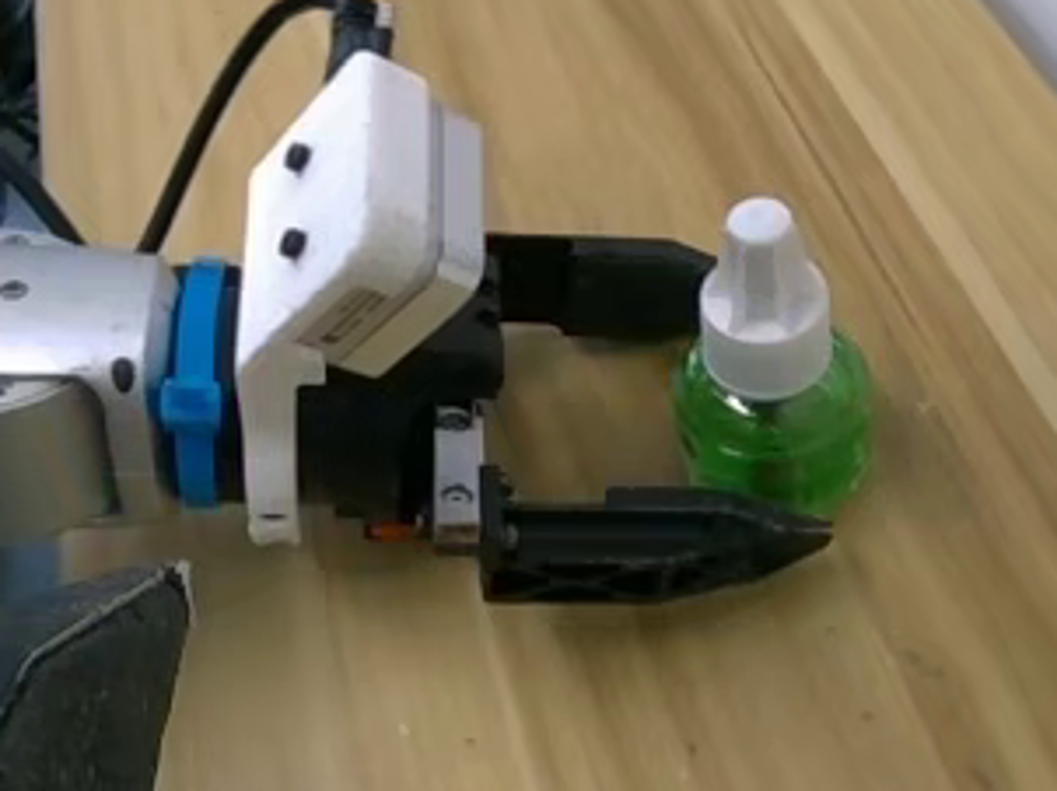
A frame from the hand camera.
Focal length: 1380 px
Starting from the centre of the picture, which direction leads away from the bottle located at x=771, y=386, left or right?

Left

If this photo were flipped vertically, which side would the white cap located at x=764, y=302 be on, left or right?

Right

